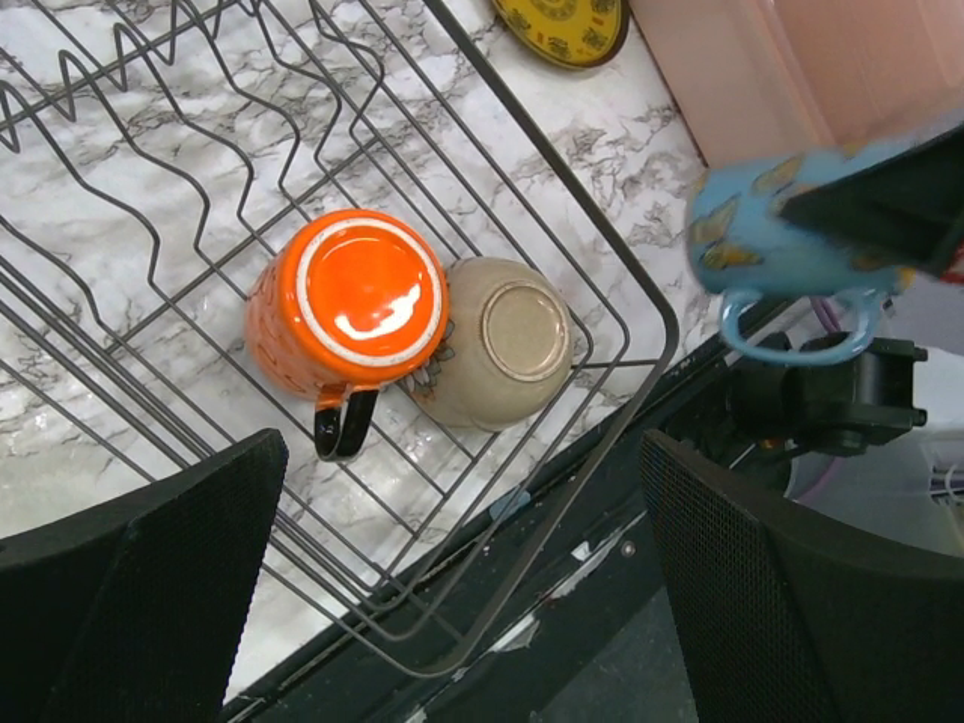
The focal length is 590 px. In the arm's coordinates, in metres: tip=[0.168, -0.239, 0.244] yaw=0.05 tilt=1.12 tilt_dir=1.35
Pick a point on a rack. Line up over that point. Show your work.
Rack: at (178, 134)
Spot straight below the gripper: (289, 461)
Gap right in the picture ≈ -0.075 m
Gap up in the picture ≈ 0.186 m
Picture right, in the arm's axes = (cos(yaw), sin(yaw)) = (cos(0.05), sin(0.05)) = (0.999, 0.050)
Picture up, in the arm's axes = (-sin(yaw), cos(yaw)) = (-0.050, 0.999)
Move = gap right × picture right + gap up × picture up = -0.075 × (0.999, 0.050) + 0.186 × (-0.050, 0.999) = (-0.084, 0.182) m
New position = tip + move = (0.168, -0.239) + (-0.084, 0.182) = (0.084, -0.057) m
Length of the move = √((-0.084)² + 0.182²) = 0.200 m
Lined up already (within 0.02 m)? 0.200 ≥ 0.02, so no
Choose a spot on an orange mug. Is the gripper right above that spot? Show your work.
Orange mug: at (347, 315)
Spot straight below the gripper: (289, 461)
Gap right in the picture ≈ 0.001 m
Gap up in the picture ≈ 0.062 m
Picture right, in the arm's axes = (cos(yaw), sin(yaw)) = (cos(0.05), sin(0.05)) = (0.999, 0.050)
Picture up, in the arm's axes = (-sin(yaw), cos(yaw)) = (-0.050, 0.999)
Move = gap right × picture right + gap up × picture up = 0.001 × (0.999, 0.050) + 0.062 × (-0.050, 0.999) = (-0.002, 0.062) m
New position = tip + move = (0.168, -0.239) + (-0.002, 0.062) = (0.166, -0.177) m
Length of the move = √((-0.002)² + 0.062²) = 0.062 m
Lined up (within 0.02 m)? 0.062 ≥ 0.02, so no
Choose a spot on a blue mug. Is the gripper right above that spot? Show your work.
Blue mug: at (747, 255)
Spot straight below the gripper: (289, 461)
Gap right in the picture ≈ 0.220 m
Gap up in the picture ≈ 0.115 m
Picture right, in the arm's axes = (cos(yaw), sin(yaw)) = (cos(0.05), sin(0.05)) = (0.999, 0.050)
Picture up, in the arm's axes = (-sin(yaw), cos(yaw)) = (-0.050, 0.999)
Move = gap right × picture right + gap up × picture up = 0.220 × (0.999, 0.050) + 0.115 × (-0.050, 0.999) = (0.214, 0.126) m
New position = tip + move = (0.168, -0.239) + (0.214, 0.126) = (0.382, -0.113) m
Length of the move = √(0.214² + 0.126²) = 0.248 m
Lined up (within 0.02 m)? 0.248 ≥ 0.02, so no
